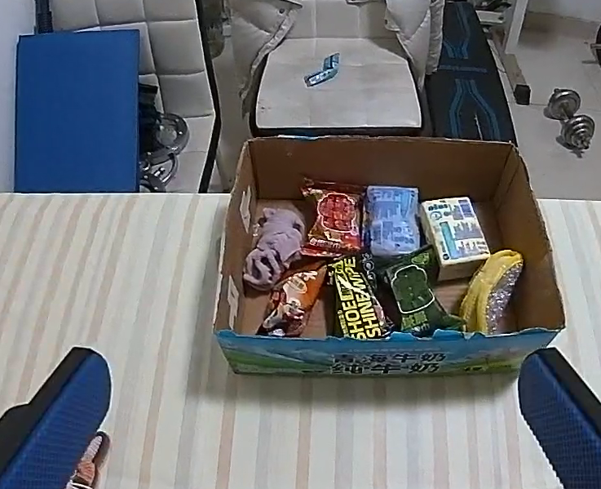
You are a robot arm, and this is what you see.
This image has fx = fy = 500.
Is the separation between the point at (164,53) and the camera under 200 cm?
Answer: Yes
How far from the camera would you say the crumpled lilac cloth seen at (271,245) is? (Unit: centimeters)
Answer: Roughly 55.6 cm
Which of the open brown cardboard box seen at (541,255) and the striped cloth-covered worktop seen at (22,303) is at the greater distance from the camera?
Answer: The striped cloth-covered worktop
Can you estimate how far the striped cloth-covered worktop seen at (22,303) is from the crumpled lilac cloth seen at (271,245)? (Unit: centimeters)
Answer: Roughly 34.1 cm
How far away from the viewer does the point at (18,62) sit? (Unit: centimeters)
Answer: Roughly 91.7 cm
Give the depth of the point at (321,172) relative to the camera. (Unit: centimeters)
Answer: Roughly 60.5 cm
